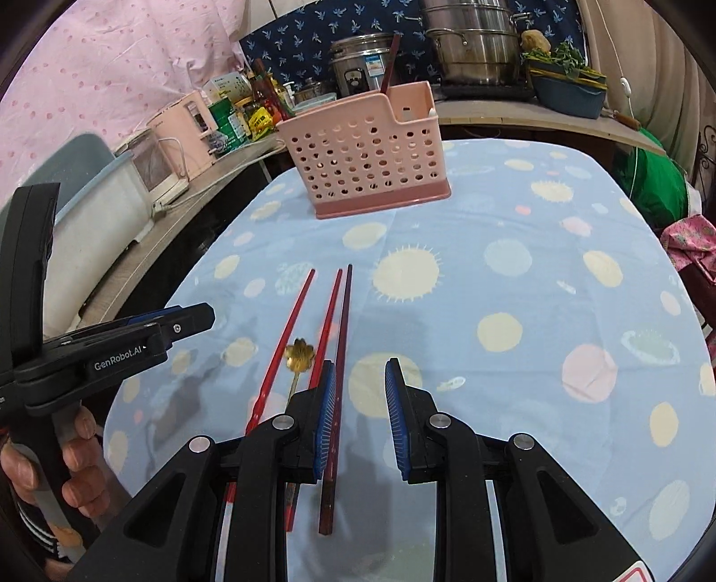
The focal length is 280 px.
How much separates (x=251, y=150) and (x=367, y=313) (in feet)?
2.02

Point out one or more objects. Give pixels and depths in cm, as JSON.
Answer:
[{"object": "rice cooker", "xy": [358, 62], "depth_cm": 62.8}, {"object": "pink perforated utensil caddy", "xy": [365, 149], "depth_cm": 28.6}, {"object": "small gold spoon", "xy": [298, 353], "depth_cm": 22.3}]

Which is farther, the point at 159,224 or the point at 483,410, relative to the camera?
the point at 159,224

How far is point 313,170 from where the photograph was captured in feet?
1.05

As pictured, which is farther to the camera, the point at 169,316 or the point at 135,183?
the point at 135,183

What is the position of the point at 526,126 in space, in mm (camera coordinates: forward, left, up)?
(445, -372, 389)

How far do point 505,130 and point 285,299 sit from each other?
23.52 inches

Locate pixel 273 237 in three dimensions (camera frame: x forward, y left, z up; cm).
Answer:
(37.8, 12.4, 9.1)

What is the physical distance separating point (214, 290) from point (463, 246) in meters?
0.31

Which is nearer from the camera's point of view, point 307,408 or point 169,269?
point 307,408

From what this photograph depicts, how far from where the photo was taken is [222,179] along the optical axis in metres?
0.48

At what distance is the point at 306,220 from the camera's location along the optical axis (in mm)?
382

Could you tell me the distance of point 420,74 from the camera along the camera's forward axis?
845mm

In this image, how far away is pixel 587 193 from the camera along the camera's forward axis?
0.26 m

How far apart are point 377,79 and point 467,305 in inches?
33.10

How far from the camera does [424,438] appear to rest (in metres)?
0.07

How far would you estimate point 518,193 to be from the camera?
0.955 feet

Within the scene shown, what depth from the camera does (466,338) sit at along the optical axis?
0.640 ft
